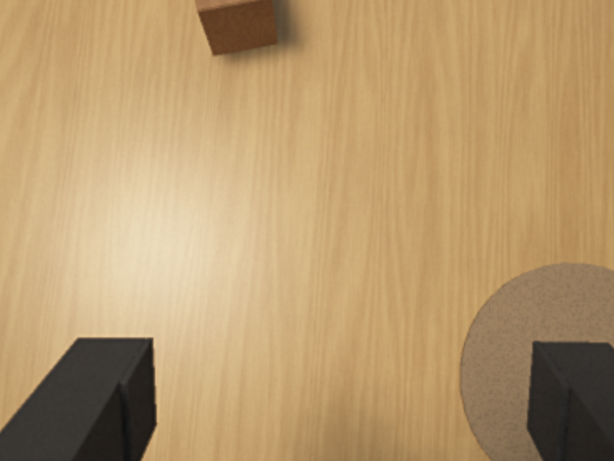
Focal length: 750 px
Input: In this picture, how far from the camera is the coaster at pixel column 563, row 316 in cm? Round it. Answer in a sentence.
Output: The depth is 29 centimeters.
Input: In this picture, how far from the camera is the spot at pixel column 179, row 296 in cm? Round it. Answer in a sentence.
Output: The depth is 30 centimeters.
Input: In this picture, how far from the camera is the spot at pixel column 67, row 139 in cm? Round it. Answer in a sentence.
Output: The depth is 31 centimeters.
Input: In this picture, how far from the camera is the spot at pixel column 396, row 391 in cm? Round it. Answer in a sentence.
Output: The depth is 29 centimeters.
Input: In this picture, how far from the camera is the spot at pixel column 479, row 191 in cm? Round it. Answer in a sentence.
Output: The depth is 30 centimeters.
